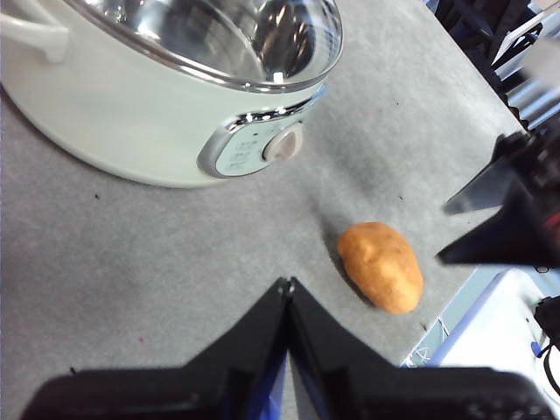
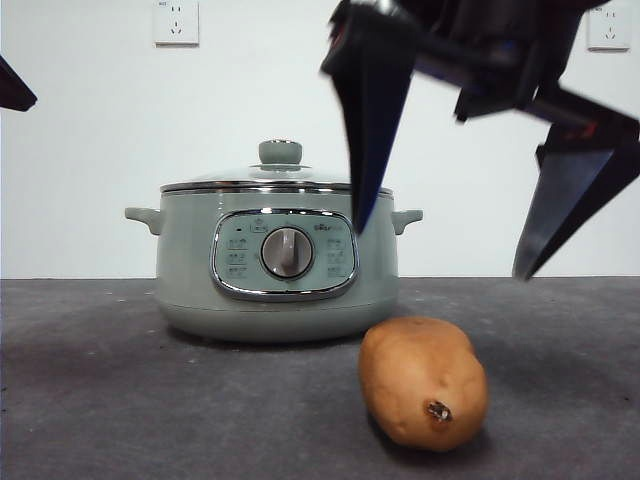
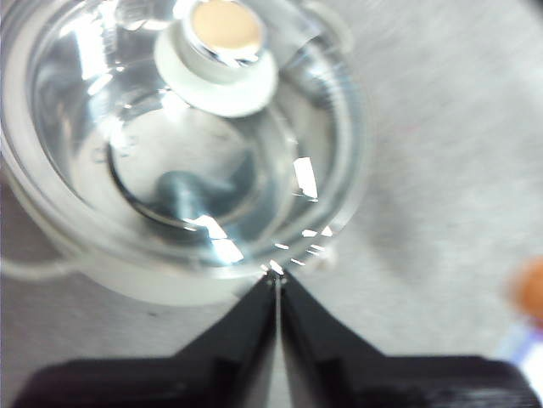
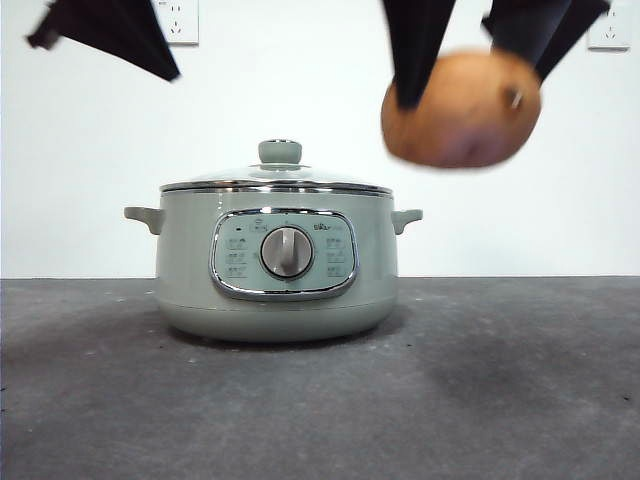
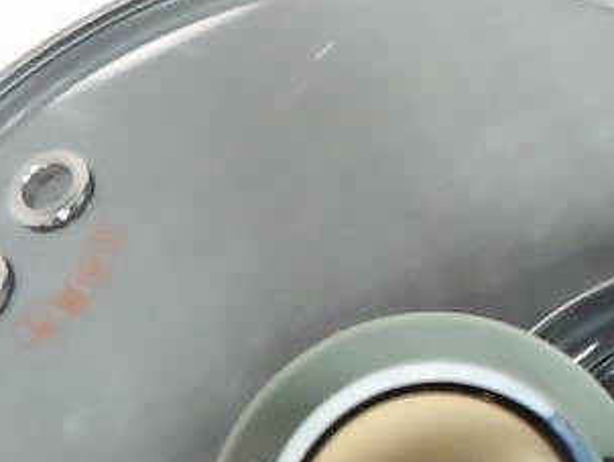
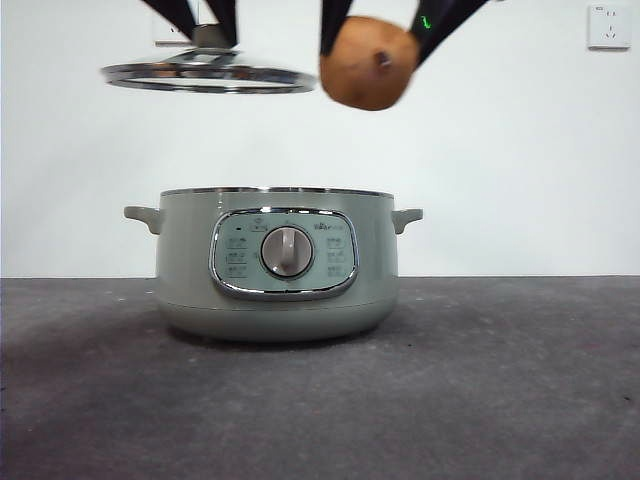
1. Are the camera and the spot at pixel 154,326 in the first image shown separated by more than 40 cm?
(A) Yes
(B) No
(B) No
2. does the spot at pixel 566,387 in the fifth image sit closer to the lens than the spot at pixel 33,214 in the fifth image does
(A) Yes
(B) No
(A) Yes
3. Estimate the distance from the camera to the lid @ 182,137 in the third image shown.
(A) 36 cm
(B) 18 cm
(A) 36 cm
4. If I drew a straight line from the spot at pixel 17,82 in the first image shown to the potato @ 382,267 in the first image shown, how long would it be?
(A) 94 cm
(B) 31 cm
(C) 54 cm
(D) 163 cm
(B) 31 cm
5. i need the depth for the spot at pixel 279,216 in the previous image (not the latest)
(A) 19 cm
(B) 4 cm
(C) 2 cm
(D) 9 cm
(A) 19 cm
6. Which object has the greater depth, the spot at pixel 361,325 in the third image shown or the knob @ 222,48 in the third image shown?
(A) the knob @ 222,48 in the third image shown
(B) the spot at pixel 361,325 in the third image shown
(B) the spot at pixel 361,325 in the third image shown
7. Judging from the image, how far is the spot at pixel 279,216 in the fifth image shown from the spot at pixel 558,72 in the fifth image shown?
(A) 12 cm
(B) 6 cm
(B) 6 cm
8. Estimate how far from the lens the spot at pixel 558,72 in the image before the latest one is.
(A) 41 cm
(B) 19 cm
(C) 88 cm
(B) 19 cm
